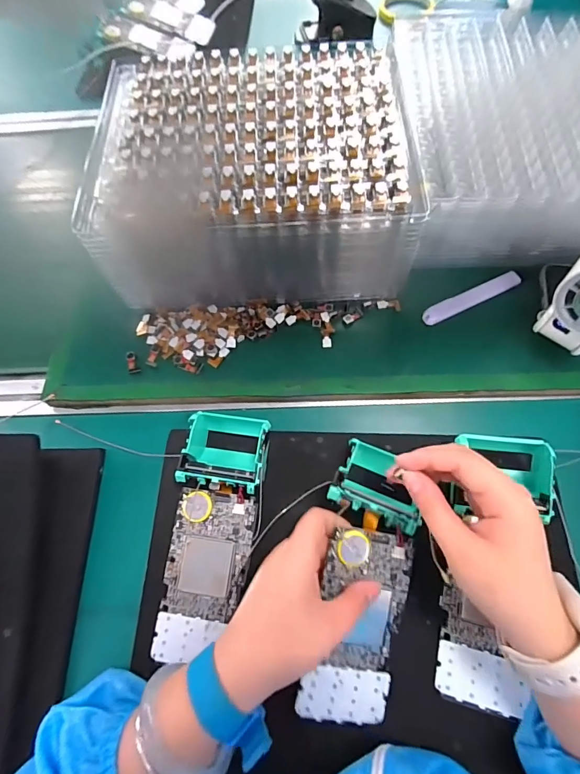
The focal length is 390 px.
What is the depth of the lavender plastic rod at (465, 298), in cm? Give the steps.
Edges: (422, 321), (519, 275)
Physical span: about 10.7 cm
Span in pixels = sqrt((519 - 422)^2 + (321 - 275)^2) = 107 px
Depth = focal length * physical span / span in pixels = 390 * 10.7 / 107 = 39.0 cm
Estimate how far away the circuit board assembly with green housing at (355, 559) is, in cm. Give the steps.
Edges: (383, 450), (341, 724)
Physical span: about 20.4 cm
Span in pixels = sqrt((383 - 341)^2 + (724 - 450)^2) = 277 px
Depth = focal length * physical span / span in pixels = 390 * 20.4 / 277 = 28.7 cm
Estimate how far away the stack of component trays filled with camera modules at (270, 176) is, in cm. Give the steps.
Edges: (74, 203), (428, 203)
Physical span: about 35.6 cm
Span in pixels = 428 - 74 = 354 px
Depth = focal length * physical span / span in pixels = 390 * 35.6 / 354 = 39.2 cm
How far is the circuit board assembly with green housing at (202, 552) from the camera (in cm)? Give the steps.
Edges: (222, 415), (188, 662)
Physical span: about 20.0 cm
Span in pixels = sqrt((222 - 188)^2 + (662 - 415)^2) = 249 px
Depth = focal length * physical span / span in pixels = 390 * 20.0 / 249 = 31.3 cm
